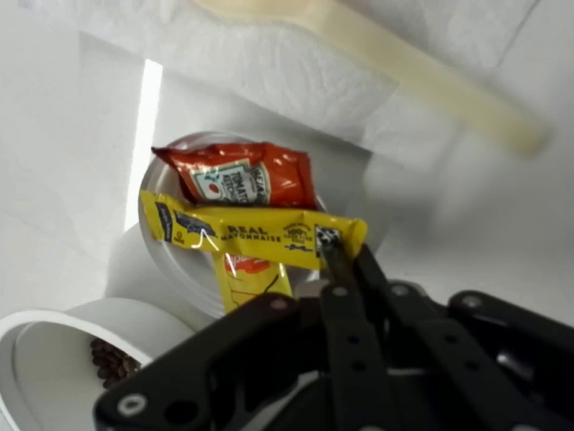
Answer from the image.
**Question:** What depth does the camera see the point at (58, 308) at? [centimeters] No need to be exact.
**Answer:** Approximately 28 cm.

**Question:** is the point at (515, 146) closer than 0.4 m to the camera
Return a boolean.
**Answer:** True

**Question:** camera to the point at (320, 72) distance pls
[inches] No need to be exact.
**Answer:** Roughly 6 in.

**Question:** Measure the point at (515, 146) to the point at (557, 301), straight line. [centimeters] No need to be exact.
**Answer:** Looks like 6 cm.

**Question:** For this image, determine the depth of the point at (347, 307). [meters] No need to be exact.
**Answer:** 0.12 m, roughly.

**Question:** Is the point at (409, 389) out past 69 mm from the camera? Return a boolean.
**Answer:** True

